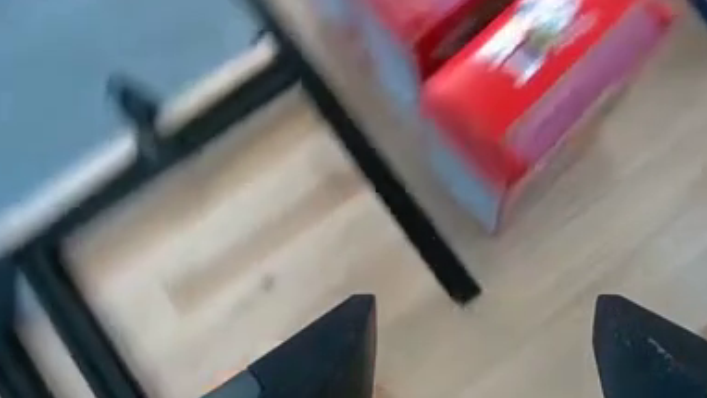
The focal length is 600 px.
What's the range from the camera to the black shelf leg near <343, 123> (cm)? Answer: 46.0 cm
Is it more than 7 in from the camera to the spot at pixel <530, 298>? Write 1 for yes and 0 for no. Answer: 1
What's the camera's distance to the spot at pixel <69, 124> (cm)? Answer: 148.8 cm
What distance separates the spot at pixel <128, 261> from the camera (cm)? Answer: 47.1 cm
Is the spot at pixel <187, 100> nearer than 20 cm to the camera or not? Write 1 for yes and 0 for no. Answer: 0
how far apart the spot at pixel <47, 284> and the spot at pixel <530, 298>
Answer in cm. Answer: 34.9 cm
